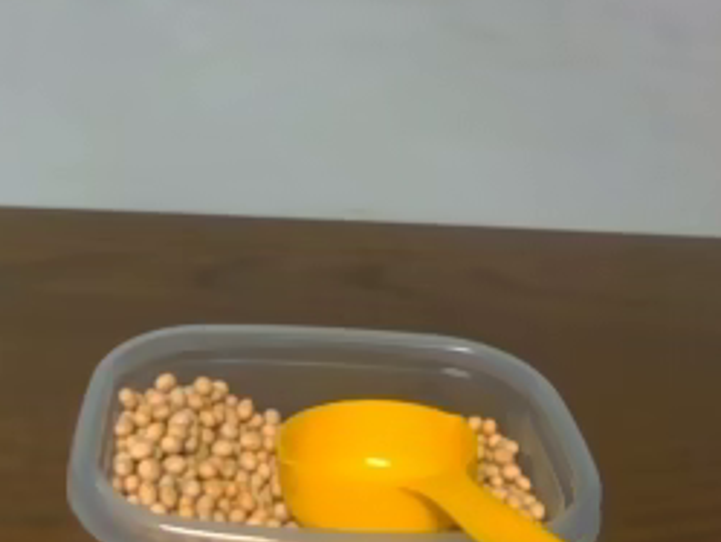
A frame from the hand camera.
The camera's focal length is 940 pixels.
<question>Find the depth of pixel x=354, y=317. Give it in cm. Return JSON.</question>
<answer>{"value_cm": 51.1}</answer>
<question>Camera distance of pixel x=163, y=430? Give it in cm. Return JSON.</question>
<answer>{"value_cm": 29.7}</answer>
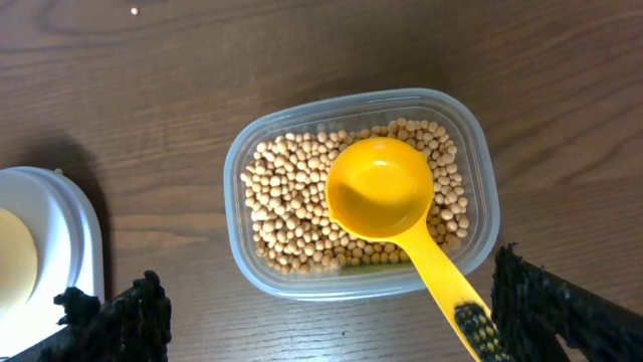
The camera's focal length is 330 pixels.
<question>Find the depth of pixel x=401, y=276. Give it in cm. Return JSON.</question>
<answer>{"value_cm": 18.8}</answer>
<question>Camera distance of pixel x=100, y=27? Give it in cm. Return JSON.</question>
<answer>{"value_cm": 32.1}</answer>
